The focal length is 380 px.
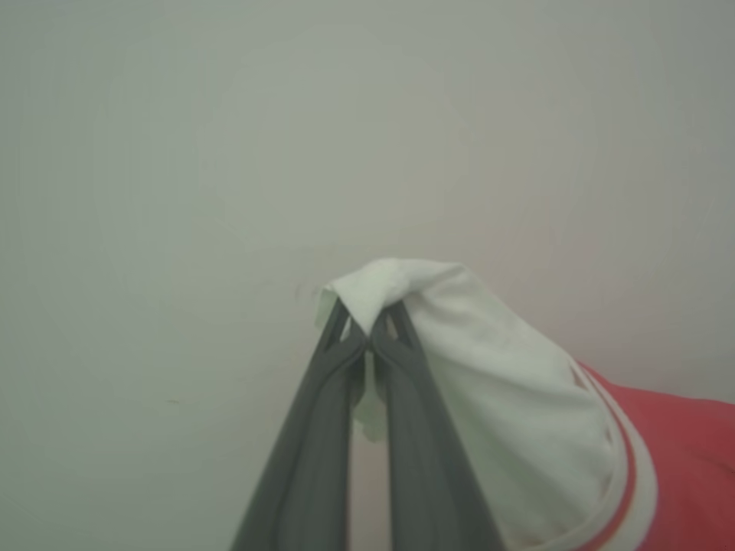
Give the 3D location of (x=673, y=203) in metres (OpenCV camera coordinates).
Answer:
(0.247, -0.058, 0.283)

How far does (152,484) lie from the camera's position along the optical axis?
0.35 m

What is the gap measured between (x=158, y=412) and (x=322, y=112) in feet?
0.93

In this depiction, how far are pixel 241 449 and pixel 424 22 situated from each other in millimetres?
374

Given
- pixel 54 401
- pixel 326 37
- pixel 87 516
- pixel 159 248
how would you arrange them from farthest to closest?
1. pixel 87 516
2. pixel 54 401
3. pixel 159 248
4. pixel 326 37

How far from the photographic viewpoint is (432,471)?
0.06 m

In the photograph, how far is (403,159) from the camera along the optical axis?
27.3 centimetres

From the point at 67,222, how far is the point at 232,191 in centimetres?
12.6

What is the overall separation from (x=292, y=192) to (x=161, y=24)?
14.1 cm

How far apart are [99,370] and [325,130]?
269mm

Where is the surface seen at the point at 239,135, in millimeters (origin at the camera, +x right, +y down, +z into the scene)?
(-91, -100, 266)

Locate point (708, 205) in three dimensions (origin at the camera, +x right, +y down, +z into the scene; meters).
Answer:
(0.280, -0.057, 0.284)

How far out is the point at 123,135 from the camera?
265mm

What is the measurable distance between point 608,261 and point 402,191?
0.18 metres

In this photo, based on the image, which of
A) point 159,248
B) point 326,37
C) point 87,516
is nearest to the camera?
point 326,37

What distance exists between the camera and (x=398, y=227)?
0.29 m

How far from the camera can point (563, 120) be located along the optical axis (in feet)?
0.88

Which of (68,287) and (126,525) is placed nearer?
(68,287)

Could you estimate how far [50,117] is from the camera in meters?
0.26

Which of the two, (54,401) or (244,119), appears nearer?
(244,119)

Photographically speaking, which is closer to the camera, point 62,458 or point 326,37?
point 326,37

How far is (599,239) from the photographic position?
0.952ft

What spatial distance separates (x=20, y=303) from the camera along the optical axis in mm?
298
